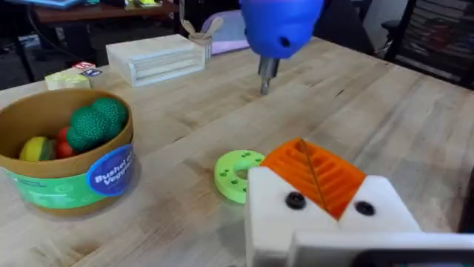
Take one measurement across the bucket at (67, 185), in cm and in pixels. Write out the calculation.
True size ≈ 15.5 cm
Edge pixels: (66, 89), (66, 216)
Size in pixels = 216 - 89 = 127 px
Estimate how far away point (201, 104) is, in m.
0.529
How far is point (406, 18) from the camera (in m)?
1.527
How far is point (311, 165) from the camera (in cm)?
14.3
